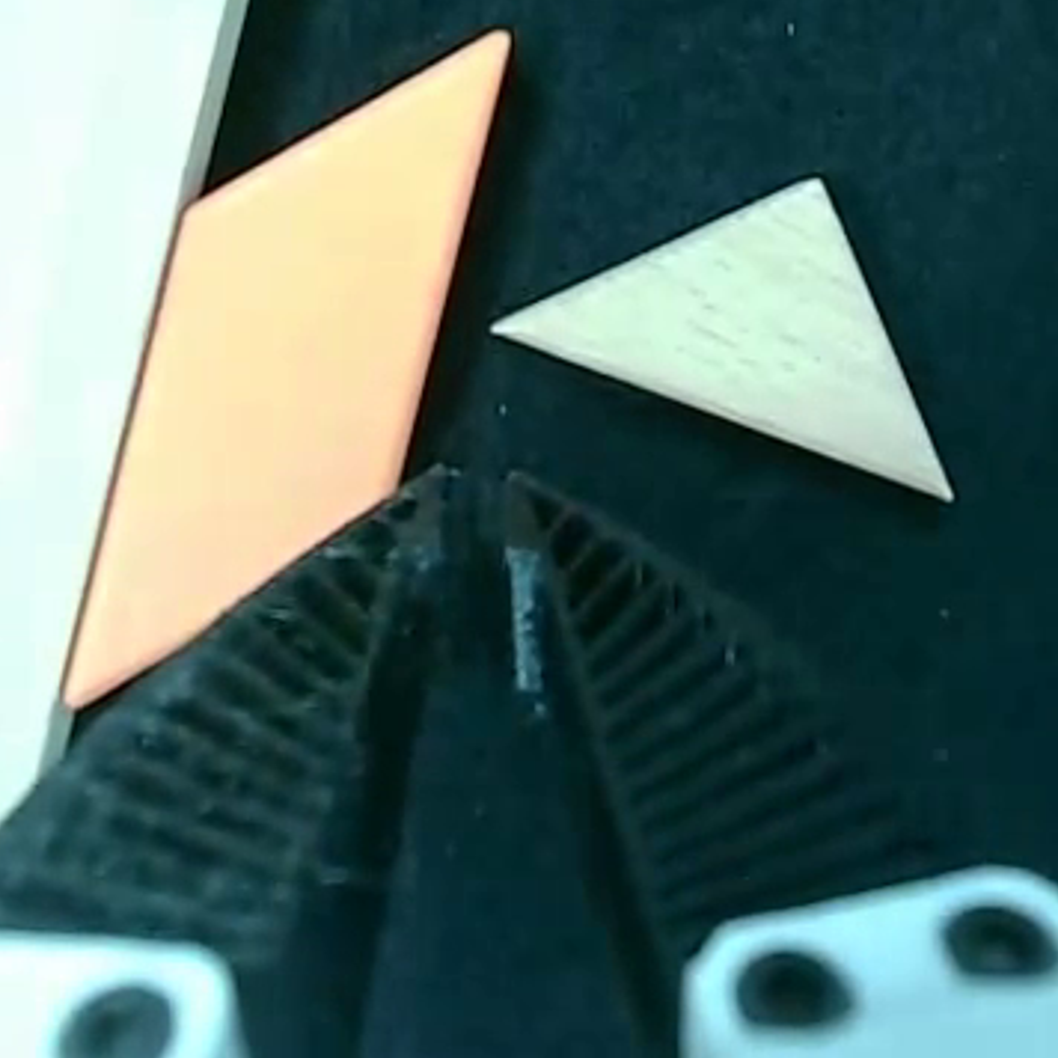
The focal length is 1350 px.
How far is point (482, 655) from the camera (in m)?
0.14
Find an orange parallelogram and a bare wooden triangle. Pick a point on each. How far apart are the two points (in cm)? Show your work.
Orange parallelogram: pixel (295, 372), depth ≈ 12.7 cm
Bare wooden triangle: pixel (756, 337), depth ≈ 13.1 cm
Gap in the image plane ≈ 4.4 cm
Depth gap = 13.1 - 12.7 = 0.4 cm
Total distance = sqrt(gap in the image plane^2 + depth gap^2) = sqrt(4.4^2 + 0.4^2) = 4.4 cm
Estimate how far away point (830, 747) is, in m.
0.09
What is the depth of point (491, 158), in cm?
13.5
